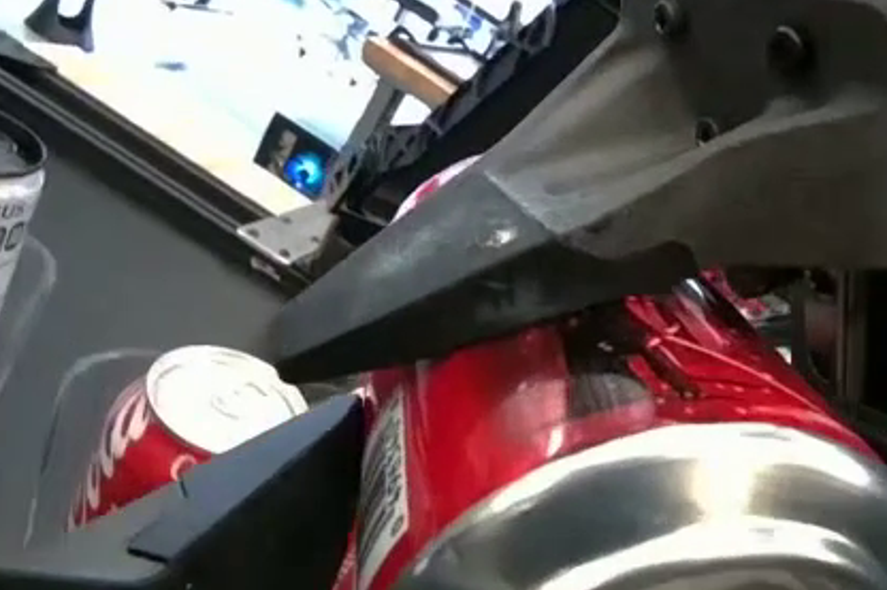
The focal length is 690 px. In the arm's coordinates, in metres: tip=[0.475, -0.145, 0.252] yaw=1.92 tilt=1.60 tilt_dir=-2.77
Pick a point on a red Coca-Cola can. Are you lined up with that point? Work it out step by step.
Red Coca-Cola can: pixel (207, 399)
Where the gripper would land if it went straight down: (589, 426)
Gap right in the image ≈ -0.076 m
Gap up in the image ≈ 0.140 m
Image right, in the arm's axes = (cos(yaw), sin(yaw)) = (cos(1.92), sin(1.92)) = (-0.342, 0.940)
Image up, in the arm's axes = (-sin(yaw), cos(yaw)) = (-0.940, -0.342)
Move = gap right * image right + gap up * image up = -0.076 * (-0.342, 0.940) + 0.140 * (-0.940, -0.342) = (-0.106, -0.119) m
New position = tip + move = (0.475, -0.145) + (-0.106, -0.119) = (0.369, -0.264) m
Distance to move = sqrt((-0.106)^2 + (-0.119)^2) = 0.159 m
Lined up (within 0.02 m)? 0.159 >= 0.02, so no
